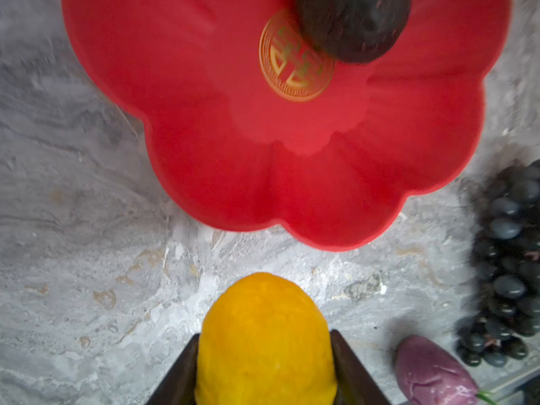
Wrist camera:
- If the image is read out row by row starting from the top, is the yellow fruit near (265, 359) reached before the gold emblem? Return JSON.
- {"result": "no"}
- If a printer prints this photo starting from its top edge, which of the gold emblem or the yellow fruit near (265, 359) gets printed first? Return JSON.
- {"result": "the gold emblem"}
